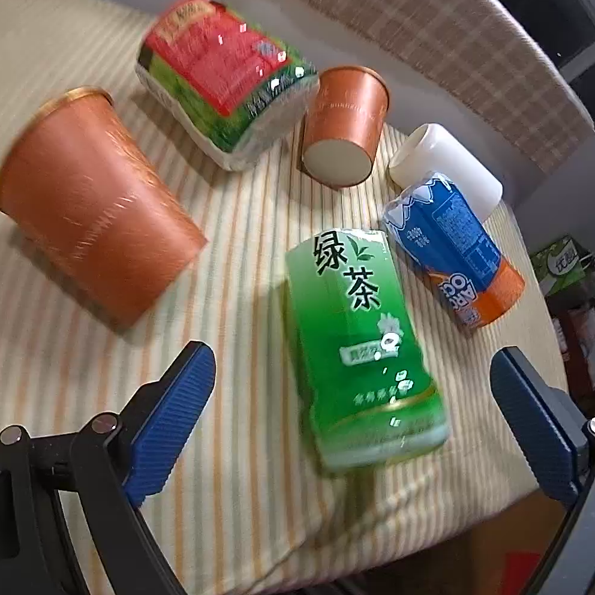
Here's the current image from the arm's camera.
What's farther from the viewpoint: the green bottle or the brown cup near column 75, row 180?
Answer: the green bottle
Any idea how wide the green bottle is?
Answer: approximately 55 mm
